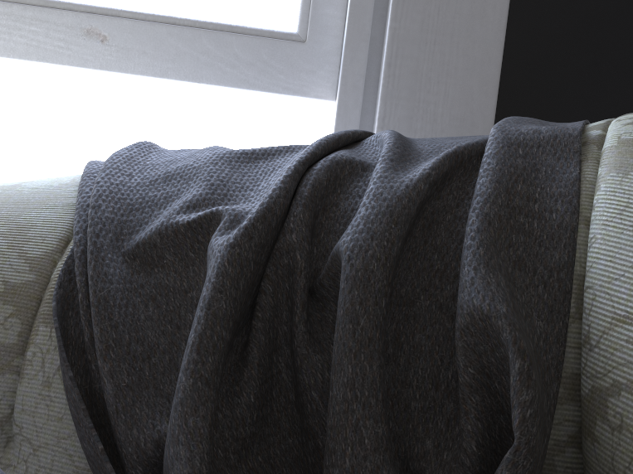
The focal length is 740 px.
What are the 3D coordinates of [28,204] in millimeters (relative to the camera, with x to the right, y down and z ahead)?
(-250, -29, 653)

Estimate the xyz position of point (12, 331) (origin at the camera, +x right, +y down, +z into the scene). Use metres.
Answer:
(-0.22, 0.07, 0.56)

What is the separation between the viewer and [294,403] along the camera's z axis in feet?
1.63

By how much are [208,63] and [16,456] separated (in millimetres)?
762

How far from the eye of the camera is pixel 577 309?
457 mm

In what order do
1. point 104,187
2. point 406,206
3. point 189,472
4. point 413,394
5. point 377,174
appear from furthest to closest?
point 104,187, point 377,174, point 406,206, point 413,394, point 189,472

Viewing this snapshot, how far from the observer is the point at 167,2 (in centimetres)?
119

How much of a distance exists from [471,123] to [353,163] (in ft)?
1.83

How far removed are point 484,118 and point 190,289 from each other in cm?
70

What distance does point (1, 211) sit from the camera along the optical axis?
0.65m

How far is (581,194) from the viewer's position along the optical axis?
1.61ft

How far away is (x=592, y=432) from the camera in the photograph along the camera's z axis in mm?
418

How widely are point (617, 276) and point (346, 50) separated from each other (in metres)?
0.77

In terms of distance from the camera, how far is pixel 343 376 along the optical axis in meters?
0.44

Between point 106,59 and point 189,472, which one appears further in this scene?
point 106,59

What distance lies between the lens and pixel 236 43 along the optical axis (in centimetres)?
116

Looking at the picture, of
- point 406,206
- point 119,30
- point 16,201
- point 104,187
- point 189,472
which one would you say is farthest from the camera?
point 119,30

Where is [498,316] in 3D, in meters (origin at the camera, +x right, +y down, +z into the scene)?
(0.10, 0.05, 0.42)

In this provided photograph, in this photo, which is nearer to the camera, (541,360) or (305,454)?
(541,360)

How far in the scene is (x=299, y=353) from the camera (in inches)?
19.0

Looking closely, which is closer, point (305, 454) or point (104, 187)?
point (305, 454)

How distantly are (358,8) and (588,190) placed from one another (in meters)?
0.71

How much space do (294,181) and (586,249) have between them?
0.21 m
